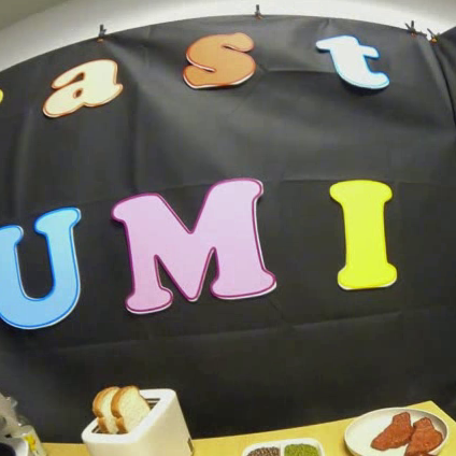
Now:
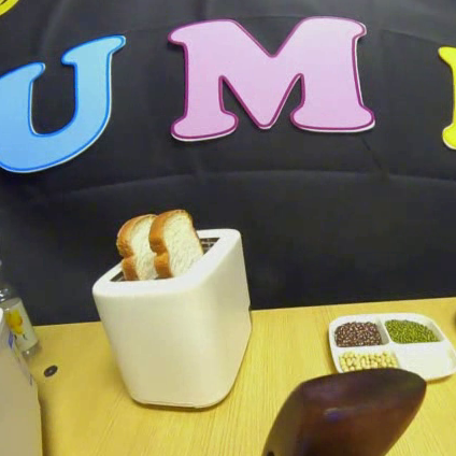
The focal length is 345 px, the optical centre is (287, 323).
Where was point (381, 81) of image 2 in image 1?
[280, 237]
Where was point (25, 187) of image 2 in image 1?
[25, 340]
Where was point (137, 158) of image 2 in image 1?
[104, 322]
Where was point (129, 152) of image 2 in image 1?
[98, 316]
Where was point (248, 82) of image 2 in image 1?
[175, 259]
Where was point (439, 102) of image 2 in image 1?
[332, 246]
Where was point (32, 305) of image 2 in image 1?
[40, 429]
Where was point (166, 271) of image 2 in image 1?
[122, 428]
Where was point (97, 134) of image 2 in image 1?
[73, 305]
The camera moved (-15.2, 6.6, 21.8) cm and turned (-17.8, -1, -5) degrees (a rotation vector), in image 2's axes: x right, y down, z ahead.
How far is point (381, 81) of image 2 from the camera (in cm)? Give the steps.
Same point in image 1: (280, 237)
Lens distortion: too large to triangulate
Depth ≈ 47.3 cm
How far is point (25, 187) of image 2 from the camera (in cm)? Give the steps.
Same point in image 1: (25, 340)
Lens distortion: too large to triangulate
Depth ≈ 45.7 cm
